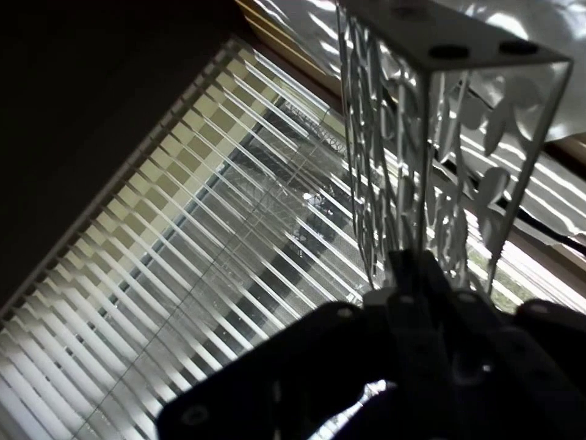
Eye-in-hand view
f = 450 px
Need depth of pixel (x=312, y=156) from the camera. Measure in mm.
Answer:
Close to 566 mm.
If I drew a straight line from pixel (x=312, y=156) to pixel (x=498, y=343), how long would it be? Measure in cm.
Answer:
Somewhere around 48.5 cm.
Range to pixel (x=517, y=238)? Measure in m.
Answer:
The camera is 0.449 m from pixel (x=517, y=238).
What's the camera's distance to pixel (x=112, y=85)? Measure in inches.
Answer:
The camera is 25.9 in from pixel (x=112, y=85).
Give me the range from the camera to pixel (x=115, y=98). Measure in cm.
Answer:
It's 65.1 cm away.
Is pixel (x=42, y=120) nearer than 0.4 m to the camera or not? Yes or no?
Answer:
No.
